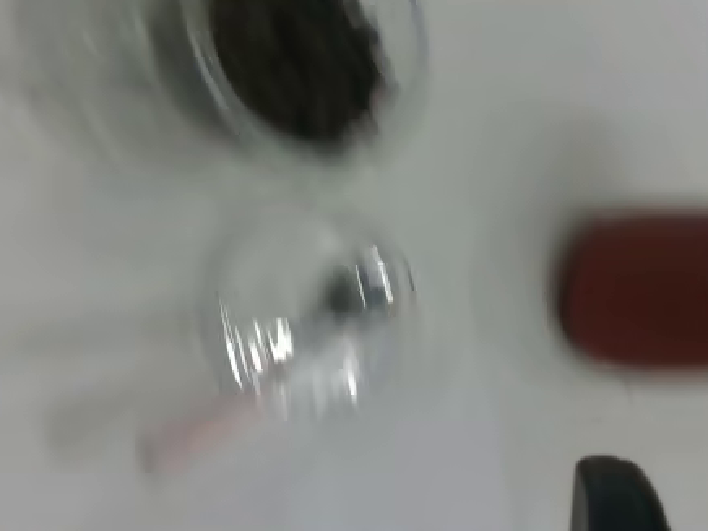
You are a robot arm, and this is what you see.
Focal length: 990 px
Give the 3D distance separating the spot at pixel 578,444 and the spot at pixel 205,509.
219 millimetres.

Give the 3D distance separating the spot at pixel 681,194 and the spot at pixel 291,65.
341 millimetres.

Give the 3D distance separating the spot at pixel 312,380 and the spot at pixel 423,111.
128 millimetres.

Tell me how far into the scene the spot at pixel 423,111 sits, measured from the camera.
431 millimetres.

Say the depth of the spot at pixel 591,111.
511 millimetres.

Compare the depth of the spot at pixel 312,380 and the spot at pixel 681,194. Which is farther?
The spot at pixel 681,194.

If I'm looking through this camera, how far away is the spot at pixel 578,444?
499 millimetres.

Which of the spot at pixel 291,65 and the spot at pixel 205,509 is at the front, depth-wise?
The spot at pixel 291,65.

